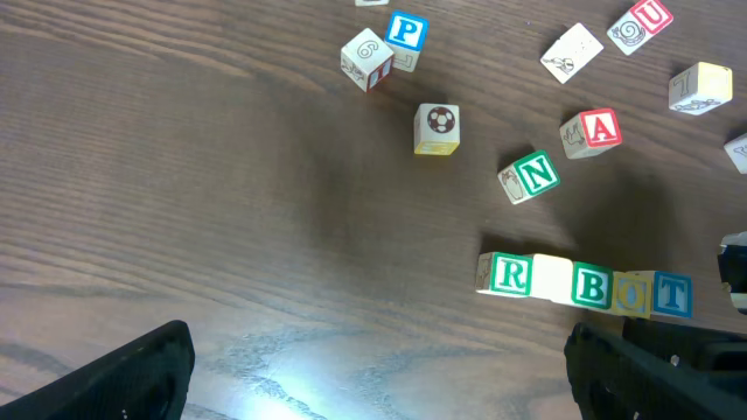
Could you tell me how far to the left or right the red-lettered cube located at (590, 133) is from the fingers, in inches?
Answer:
For the fingers to line up with the red-lettered cube located at (590, 133), the hand should shift 6.5 inches to the right.
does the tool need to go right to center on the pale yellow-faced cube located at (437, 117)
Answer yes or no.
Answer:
Yes.
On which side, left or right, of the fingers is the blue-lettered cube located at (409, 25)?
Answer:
Horizontally, the blue-lettered cube located at (409, 25) is offset from the gripper to the right.
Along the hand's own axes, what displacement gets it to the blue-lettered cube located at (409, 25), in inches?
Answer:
In gripper coordinates, the offset from the fingertips to the blue-lettered cube located at (409, 25) is 1.0 inches to the right, 2.9 inches up and 10.2 inches forward.
